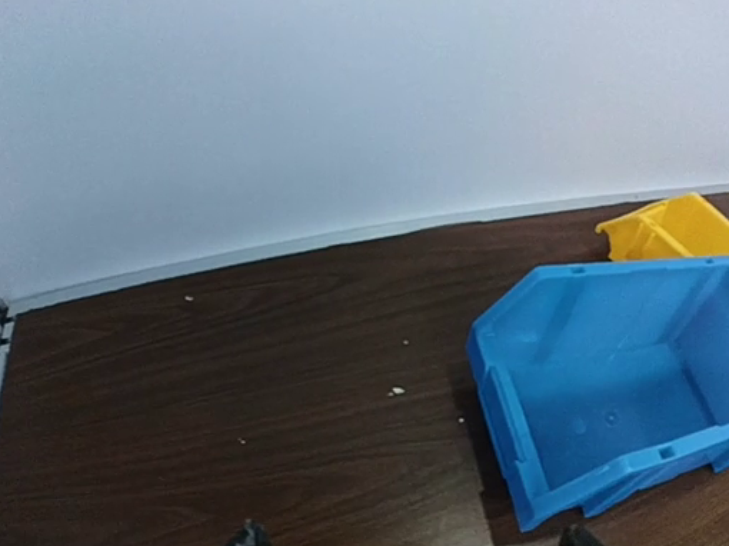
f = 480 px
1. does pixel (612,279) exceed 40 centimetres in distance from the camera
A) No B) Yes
A)
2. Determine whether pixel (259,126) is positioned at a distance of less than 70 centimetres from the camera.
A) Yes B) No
A)
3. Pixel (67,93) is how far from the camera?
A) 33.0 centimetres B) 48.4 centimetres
A)
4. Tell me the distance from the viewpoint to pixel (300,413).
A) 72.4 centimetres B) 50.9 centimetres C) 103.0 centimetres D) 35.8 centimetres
D)
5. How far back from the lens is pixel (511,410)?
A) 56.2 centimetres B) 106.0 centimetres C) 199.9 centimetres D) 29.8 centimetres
D)
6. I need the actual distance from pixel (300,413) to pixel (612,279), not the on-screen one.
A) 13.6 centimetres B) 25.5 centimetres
B)
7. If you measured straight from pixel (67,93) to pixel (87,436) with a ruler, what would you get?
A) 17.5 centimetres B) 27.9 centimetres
B)
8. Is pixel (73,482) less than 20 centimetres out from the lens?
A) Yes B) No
B)
